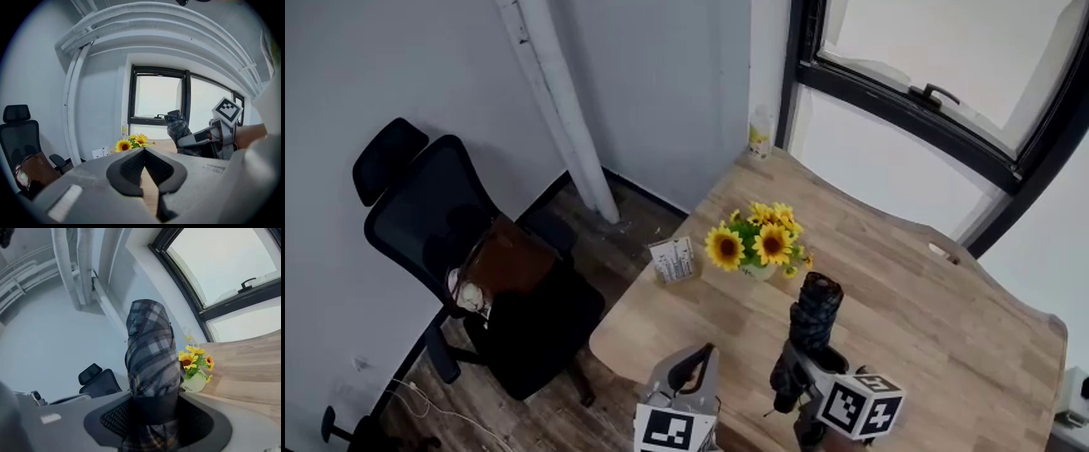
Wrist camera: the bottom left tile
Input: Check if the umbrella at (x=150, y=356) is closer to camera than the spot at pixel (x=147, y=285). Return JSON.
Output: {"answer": true}
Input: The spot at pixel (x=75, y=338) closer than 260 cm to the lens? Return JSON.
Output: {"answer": true}
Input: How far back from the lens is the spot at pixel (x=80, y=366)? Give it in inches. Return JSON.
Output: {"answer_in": 52.5}
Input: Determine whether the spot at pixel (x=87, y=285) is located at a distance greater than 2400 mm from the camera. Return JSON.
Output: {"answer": false}
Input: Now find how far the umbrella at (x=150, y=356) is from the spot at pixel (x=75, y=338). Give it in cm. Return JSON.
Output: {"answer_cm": 167.9}
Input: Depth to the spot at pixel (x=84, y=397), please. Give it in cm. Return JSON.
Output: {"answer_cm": 14.5}
